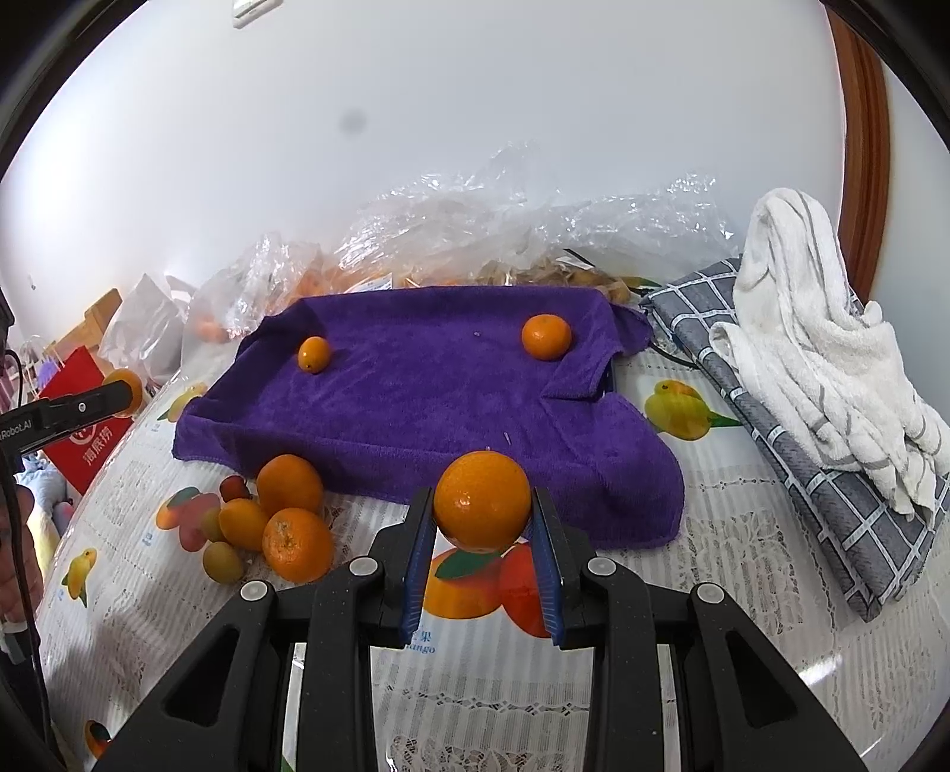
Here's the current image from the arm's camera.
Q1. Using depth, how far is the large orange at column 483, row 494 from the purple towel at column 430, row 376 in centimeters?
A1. 19.7 cm

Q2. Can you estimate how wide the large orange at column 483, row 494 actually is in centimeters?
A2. 2.9 cm

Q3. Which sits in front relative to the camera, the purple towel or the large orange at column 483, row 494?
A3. The large orange

